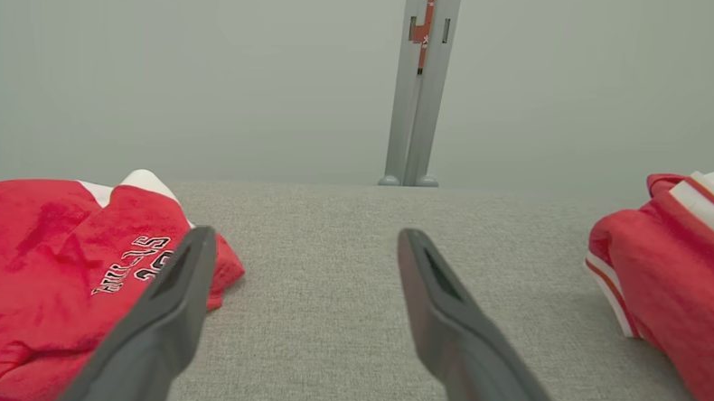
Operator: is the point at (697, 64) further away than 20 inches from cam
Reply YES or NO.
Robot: YES.
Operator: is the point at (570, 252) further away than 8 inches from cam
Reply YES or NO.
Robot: YES.
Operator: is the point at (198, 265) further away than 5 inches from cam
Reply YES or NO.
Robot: NO.
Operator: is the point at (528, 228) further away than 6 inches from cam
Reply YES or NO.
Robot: YES.
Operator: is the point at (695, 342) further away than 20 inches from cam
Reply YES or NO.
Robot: NO.
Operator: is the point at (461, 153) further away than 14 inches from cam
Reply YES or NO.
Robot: YES.
